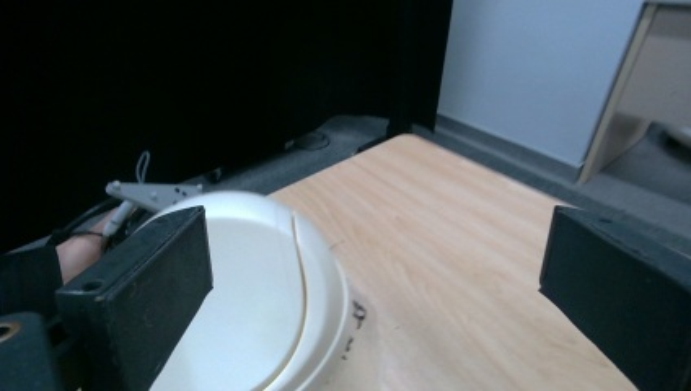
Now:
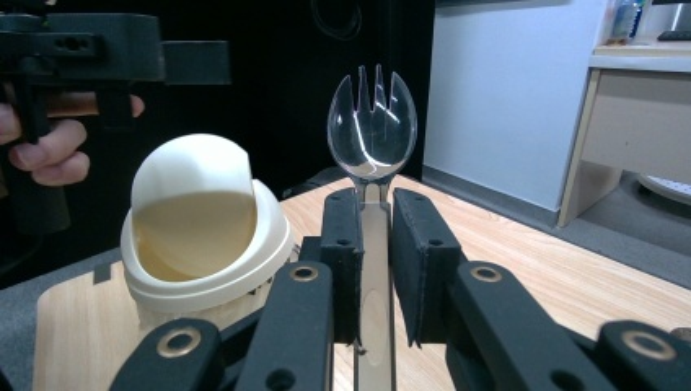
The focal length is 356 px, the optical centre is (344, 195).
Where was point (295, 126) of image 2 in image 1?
[298, 71]
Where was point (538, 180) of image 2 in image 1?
[563, 132]
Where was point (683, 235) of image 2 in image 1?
out of view
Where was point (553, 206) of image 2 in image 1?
[577, 160]
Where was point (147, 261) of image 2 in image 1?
hidden
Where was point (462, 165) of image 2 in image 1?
[478, 114]
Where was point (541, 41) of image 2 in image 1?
out of view
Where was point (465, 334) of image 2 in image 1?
on the gripper
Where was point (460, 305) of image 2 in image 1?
on the gripper
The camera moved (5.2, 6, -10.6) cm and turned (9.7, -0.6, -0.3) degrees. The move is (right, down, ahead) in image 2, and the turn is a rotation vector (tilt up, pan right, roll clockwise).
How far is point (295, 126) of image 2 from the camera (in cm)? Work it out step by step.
Same point in image 1: (298, 71)
Lens distortion: small
With the camera's turn undone = (298, 71) rotated by (-9.7, 0.6, 0.3) degrees = (304, 135)
Shift in x = 304 − 295 = 9 px, too small to triangulate
Estimated depth ≈ 157.8 cm
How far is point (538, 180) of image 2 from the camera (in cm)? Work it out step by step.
Same point in image 1: (563, 132)
Lens distortion: small
With the camera's turn undone = (563, 132) rotated by (-9.7, 0.6, 0.3) degrees = (565, 194)
Shift in x = 565 − 538 = 27 px
Pixels from centre = 565 − 344 = 221 px
Depth = (focal length × move right − pixels from centre × move ahead) / shift = (356 × 5.2 − 221 × (-10.6)) / 27 = (1851.2 − (-2342.6)) / 27 = 4193.8 / 27 = 155.3 cm
